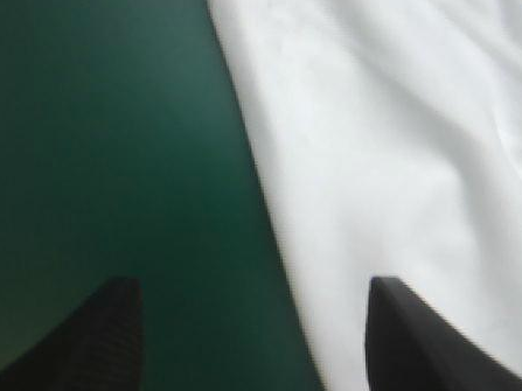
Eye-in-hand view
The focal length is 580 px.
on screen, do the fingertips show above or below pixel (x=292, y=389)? The fingertips appear above pixel (x=292, y=389) in the picture.
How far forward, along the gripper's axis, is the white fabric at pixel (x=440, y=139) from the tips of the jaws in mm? 92 mm in the pointing direction.
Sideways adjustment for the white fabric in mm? Should be 65 mm right.
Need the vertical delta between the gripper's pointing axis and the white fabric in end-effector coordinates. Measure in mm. Estimate: 9 mm up.
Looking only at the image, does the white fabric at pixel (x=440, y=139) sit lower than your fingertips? No.
